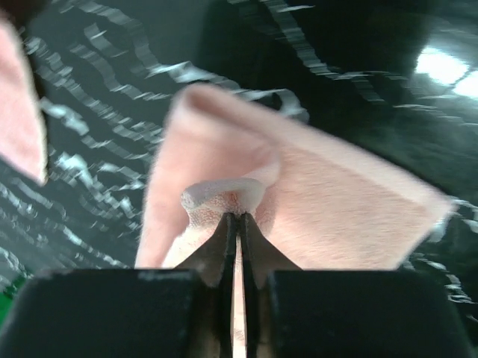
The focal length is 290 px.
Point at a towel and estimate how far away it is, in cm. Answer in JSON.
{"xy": [337, 208], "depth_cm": 18.1}
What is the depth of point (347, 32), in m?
0.133
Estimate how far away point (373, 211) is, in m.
0.173
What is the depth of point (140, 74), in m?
0.192
